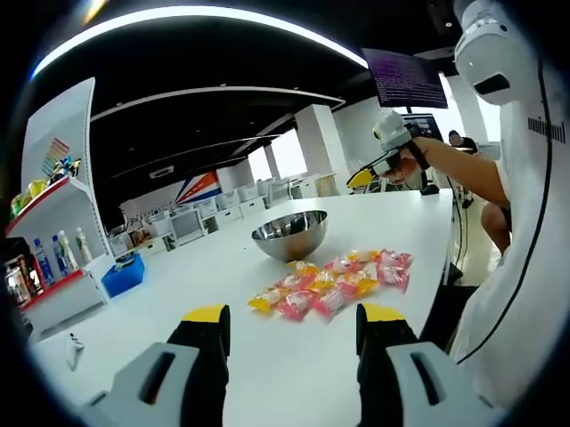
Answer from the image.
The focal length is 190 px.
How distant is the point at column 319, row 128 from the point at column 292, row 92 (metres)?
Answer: 1.187 m.
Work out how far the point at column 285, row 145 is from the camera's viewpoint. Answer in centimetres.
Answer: 524.5 cm.
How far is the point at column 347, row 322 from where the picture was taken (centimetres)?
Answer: 22.4 cm.
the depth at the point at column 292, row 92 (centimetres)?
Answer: 317.5 cm.
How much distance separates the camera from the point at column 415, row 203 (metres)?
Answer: 0.593 m.
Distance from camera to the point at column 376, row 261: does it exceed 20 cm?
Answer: Yep.
